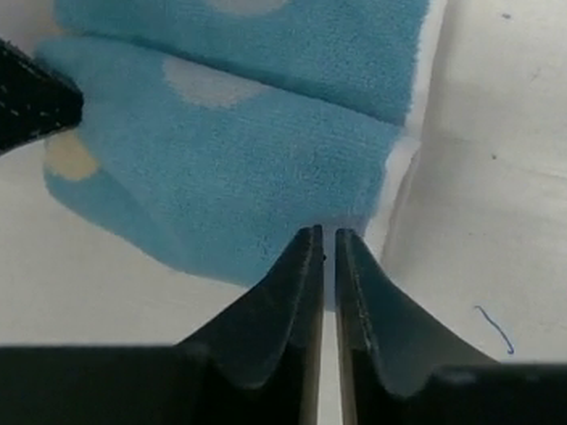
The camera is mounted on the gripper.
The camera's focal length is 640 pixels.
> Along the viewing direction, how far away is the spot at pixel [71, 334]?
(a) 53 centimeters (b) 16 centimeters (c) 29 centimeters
c
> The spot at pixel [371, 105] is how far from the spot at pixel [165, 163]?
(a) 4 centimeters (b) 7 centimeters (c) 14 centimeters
b
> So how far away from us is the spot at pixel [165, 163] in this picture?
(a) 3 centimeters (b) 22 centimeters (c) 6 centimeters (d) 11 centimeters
b
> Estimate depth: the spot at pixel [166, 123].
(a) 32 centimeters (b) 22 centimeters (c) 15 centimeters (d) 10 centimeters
b
